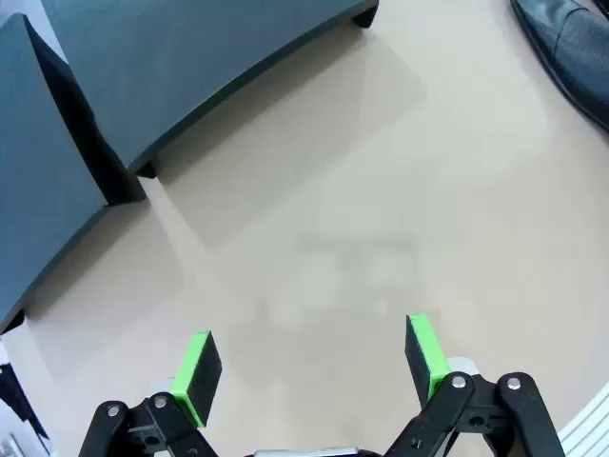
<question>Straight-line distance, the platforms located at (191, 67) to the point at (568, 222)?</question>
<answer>Around 30.4 centimetres.</answer>
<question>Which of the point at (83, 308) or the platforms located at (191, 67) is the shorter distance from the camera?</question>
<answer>The platforms located at (191, 67).</answer>
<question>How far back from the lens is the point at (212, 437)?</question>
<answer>Around 24.7 centimetres.</answer>
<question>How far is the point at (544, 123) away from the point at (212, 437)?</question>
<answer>Around 38.2 centimetres.</answer>
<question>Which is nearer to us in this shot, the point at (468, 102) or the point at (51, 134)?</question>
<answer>The point at (51, 134).</answer>
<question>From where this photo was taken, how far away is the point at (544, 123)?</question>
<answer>Around 23.1 centimetres.</answer>
